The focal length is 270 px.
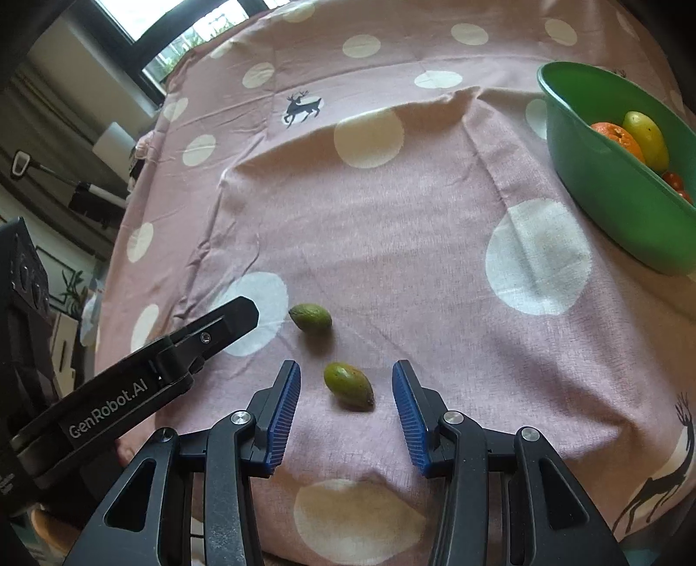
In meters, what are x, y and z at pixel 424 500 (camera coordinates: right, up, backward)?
(0.030, -0.078, -0.079)

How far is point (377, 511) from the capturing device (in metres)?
0.084

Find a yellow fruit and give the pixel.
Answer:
(648, 135)

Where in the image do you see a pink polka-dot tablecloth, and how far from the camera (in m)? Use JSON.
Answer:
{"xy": [435, 261], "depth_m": 0.153}

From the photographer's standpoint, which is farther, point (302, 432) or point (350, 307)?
point (350, 307)

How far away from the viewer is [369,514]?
0.275ft

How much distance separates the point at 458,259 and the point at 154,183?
47.9 centimetres

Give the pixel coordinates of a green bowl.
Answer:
[609,209]

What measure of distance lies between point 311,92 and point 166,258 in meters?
0.312

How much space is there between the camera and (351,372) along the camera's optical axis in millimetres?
129

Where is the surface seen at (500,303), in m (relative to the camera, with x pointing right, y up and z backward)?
(0.080, -0.003, -0.122)

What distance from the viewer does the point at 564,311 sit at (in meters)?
0.095

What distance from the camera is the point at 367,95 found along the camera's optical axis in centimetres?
26.7

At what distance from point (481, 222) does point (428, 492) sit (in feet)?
0.489

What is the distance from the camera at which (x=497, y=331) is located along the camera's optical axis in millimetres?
117

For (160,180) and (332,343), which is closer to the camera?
(332,343)

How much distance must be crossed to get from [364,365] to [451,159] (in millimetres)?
165

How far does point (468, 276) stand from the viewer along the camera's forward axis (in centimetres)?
14.0

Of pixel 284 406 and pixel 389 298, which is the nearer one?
pixel 284 406

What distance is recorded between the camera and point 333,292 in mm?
171
